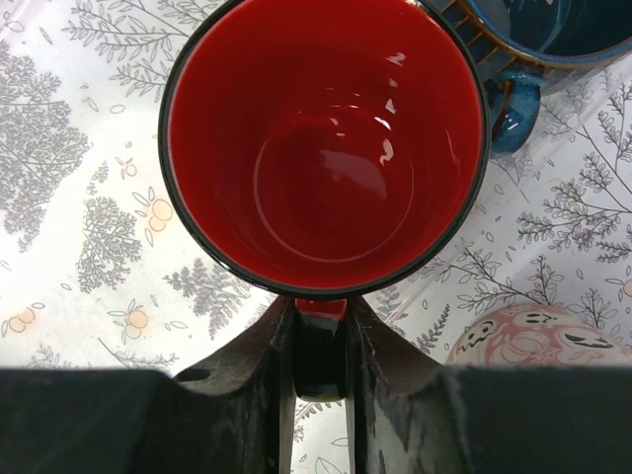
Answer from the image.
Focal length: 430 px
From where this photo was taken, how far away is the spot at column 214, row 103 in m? Close to 0.133 m.
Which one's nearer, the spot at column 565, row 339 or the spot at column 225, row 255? The spot at column 225, row 255.
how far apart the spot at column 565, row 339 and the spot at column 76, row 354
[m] About 0.239 m, straight-line.
